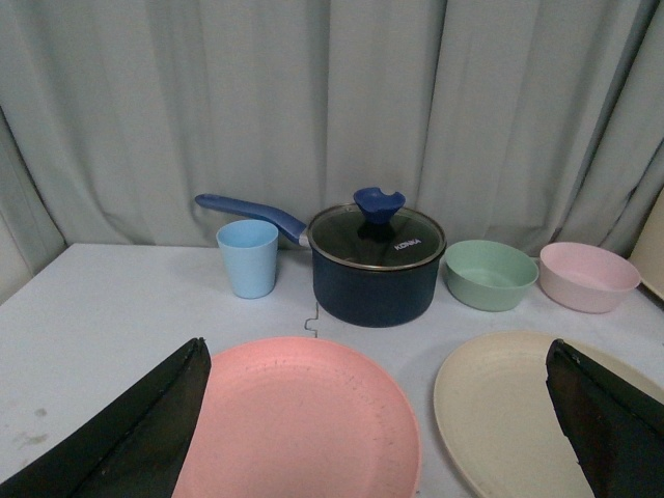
Query: Does the camera see the spot at pixel <136, 48> at a greater distance than the spot at pixel <364, 462>? (Y/N)
Result: Y.
Query: I'm checking: the spot at pixel <427, 46> further than 10 in from the camera? (Y/N)
Result: Y.
Query: For this image, determine the depth of the spot at pixel <91, 167>. I need it in inches.
Result: 22.5 in.
Query: Report the depth value at the spot at pixel <407, 156>. I need it in inches.
Result: 21.6 in.
Query: What's nearer the camera in this picture, the spot at pixel <659, 285> or the spot at pixel <116, 427>?
Result: The spot at pixel <116, 427>.
